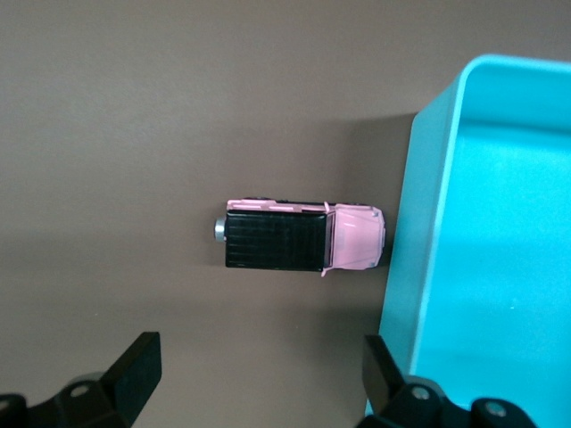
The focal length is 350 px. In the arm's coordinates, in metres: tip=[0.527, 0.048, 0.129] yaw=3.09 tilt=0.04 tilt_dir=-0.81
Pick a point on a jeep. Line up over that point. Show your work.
Jeep: pixel (304, 237)
Spot straight below the gripper: (278, 271)
Error right in the image ≈ 0.022 m
Error up in the image ≈ 0.036 m
Image right, in the arm's axes = (cos(yaw), sin(yaw)) = (cos(3.09), sin(3.09)) = (-0.999, 0.052)
Image up, in the arm's axes = (-sin(yaw), cos(yaw)) = (-0.052, -0.999)
Move = error right · image right + error up · image up = 0.022 · (-0.999, 0.052) + 0.036 · (-0.052, -0.999) = (-0.024, -0.035) m
New position = tip + move = (0.527, 0.048) + (-0.024, -0.035) = (0.503, 0.013) m
Length of the move = √((-0.024)² + (-0.035)²) = 0.042 m
Lined up before the move (within 0.02 m)? 0.042 ≥ 0.02, so no
